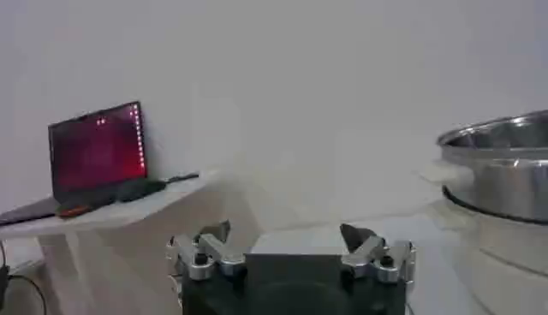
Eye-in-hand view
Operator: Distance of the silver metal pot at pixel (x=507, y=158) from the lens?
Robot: That's 0.273 metres.
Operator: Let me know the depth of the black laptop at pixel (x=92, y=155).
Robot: Estimated at 0.945 metres.
